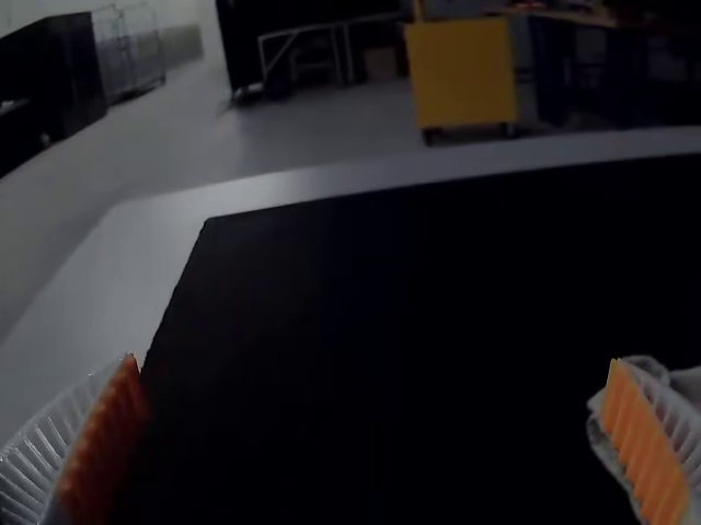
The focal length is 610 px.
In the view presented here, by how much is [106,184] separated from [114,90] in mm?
3382

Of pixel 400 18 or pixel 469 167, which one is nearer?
pixel 469 167

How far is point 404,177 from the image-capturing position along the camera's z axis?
988mm

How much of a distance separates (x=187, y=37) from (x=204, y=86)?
0.84 meters

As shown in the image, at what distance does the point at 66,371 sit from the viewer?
21.40 inches

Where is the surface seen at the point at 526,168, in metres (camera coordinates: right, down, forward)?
(0.243, -0.171, 0.952)

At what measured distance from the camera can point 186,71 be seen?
26.193 feet

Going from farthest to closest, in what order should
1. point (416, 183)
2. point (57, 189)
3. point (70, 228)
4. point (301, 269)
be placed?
point (57, 189) → point (70, 228) → point (416, 183) → point (301, 269)

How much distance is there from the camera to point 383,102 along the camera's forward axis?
220.16 inches

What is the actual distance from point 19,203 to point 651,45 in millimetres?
5260

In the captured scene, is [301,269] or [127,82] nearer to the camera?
[301,269]

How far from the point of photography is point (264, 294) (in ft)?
2.12

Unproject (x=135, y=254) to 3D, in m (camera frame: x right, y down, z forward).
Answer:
(-0.357, -0.028, 0.827)

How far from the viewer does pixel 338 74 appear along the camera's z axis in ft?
21.65

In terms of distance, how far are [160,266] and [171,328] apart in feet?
0.64

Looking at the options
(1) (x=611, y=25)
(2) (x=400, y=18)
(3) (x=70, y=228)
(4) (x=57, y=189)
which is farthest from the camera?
(2) (x=400, y=18)

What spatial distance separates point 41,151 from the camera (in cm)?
626.0

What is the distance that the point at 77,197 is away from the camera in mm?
4304

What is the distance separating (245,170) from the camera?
4038mm

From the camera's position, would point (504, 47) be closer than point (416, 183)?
No

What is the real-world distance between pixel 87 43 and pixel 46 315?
7.31 metres

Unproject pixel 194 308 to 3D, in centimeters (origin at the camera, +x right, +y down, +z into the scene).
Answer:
(-20.0, 3.9, 63.5)

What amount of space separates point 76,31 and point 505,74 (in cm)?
554.5
